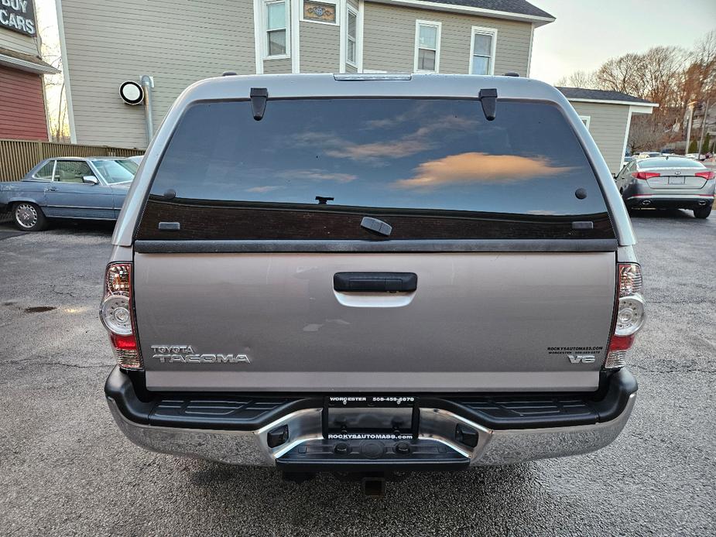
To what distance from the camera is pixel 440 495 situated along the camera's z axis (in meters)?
2.44

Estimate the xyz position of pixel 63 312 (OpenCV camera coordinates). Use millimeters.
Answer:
(-3444, 511, 5359)

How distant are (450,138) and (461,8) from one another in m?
17.0

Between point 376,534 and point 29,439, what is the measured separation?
2349 millimetres

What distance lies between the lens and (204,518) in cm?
229

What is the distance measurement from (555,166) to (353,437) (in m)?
1.46

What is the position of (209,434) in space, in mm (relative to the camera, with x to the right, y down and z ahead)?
(-614, 686, 1896)

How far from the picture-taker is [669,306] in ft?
18.5

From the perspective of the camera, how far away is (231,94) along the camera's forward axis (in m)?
2.07

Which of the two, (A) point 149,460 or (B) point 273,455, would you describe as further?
(A) point 149,460

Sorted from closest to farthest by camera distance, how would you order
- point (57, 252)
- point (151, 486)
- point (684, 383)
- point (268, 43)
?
point (151, 486), point (684, 383), point (57, 252), point (268, 43)

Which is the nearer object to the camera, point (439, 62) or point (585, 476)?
point (585, 476)

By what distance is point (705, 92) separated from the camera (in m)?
56.2

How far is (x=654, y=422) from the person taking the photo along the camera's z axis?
317 cm

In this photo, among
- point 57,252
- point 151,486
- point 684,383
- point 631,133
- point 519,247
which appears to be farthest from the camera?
point 631,133

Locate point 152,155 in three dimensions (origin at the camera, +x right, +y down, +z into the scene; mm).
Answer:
(-907, -498, 2029)

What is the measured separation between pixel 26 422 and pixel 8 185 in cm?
915

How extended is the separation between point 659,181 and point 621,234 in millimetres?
11388

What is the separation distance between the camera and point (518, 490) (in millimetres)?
2488

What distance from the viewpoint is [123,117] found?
1505 centimetres

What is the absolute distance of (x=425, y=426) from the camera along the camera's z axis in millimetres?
1964

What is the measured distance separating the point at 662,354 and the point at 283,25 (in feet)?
47.2

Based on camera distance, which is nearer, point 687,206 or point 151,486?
point 151,486
